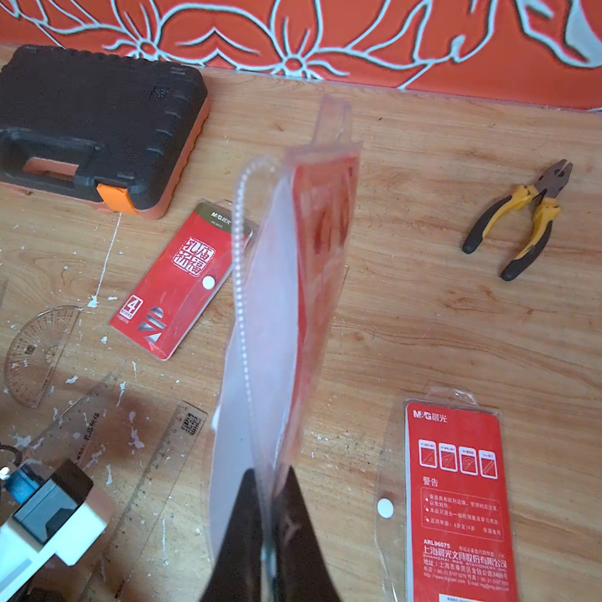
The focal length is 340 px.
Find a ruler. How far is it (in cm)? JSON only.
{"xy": [134, 525], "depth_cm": 28.0}
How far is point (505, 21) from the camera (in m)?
0.411
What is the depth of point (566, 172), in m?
0.375
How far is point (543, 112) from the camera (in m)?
0.436
